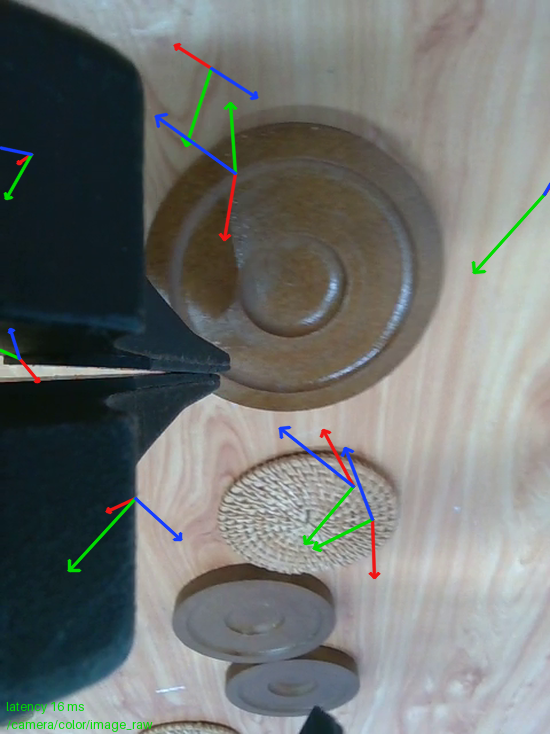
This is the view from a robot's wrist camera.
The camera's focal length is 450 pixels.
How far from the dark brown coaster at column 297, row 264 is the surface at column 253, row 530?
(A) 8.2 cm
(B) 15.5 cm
(B) 15.5 cm
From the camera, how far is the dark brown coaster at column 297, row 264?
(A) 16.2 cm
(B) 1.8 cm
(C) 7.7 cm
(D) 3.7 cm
(A) 16.2 cm
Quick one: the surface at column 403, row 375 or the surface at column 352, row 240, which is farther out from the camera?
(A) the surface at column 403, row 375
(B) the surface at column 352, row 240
(A) the surface at column 403, row 375
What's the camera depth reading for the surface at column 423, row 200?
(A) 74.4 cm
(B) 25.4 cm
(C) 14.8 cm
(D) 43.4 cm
(C) 14.8 cm
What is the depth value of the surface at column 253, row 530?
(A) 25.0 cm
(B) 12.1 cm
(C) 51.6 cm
(A) 25.0 cm
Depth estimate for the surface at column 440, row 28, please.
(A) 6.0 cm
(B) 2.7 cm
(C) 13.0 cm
(C) 13.0 cm
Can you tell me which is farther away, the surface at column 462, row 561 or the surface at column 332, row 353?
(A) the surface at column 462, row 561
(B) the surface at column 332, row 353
(A) the surface at column 462, row 561
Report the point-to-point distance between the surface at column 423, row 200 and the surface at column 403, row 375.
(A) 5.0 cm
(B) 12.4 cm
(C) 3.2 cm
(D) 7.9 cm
(D) 7.9 cm
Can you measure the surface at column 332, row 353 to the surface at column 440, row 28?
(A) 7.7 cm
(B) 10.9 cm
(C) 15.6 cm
(B) 10.9 cm
